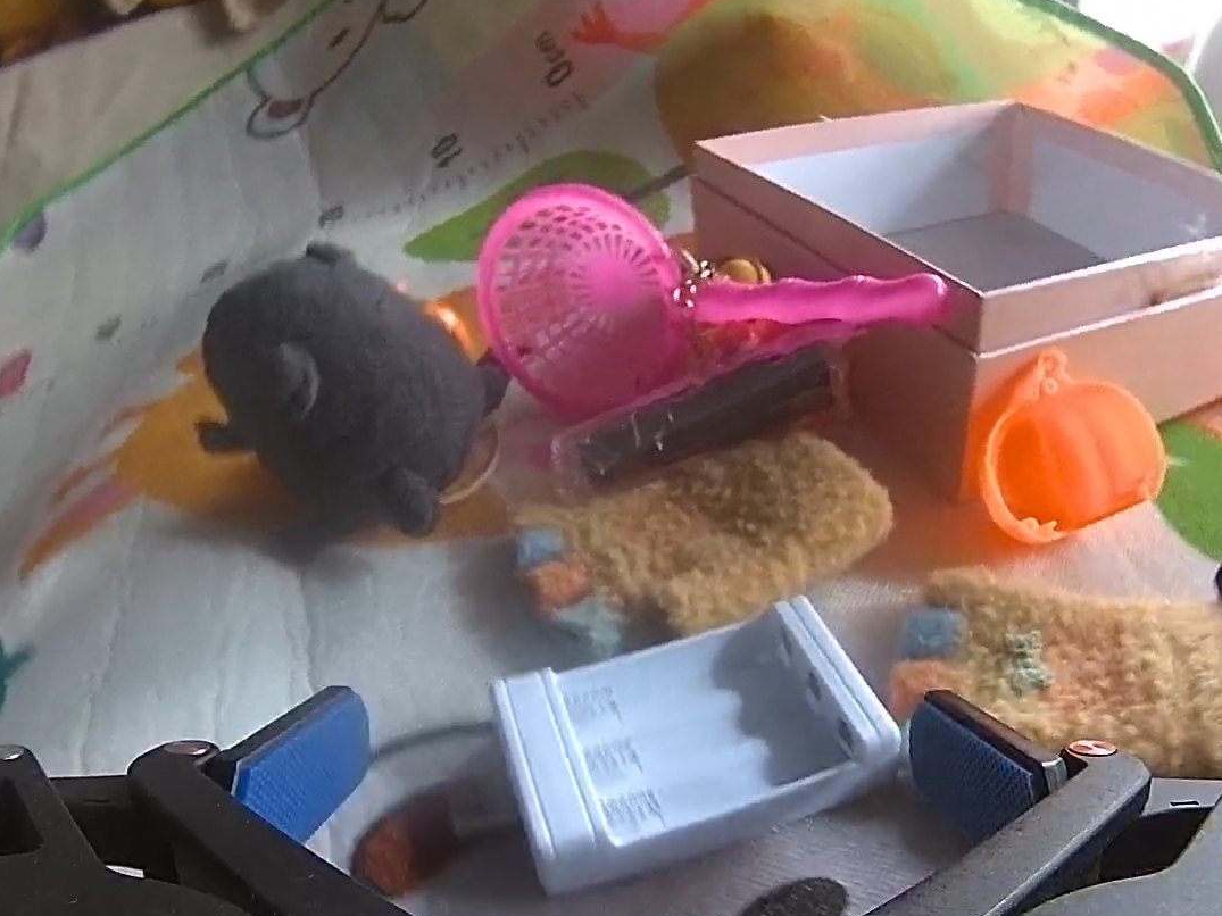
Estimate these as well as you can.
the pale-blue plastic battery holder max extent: 7.4 centimetres
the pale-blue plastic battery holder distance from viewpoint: 16.3 centimetres
